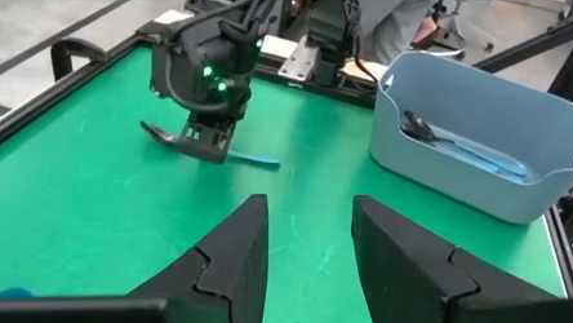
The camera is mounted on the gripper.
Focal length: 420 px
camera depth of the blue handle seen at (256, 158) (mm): 579
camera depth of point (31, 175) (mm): 500
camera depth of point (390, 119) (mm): 547
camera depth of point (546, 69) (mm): 2821
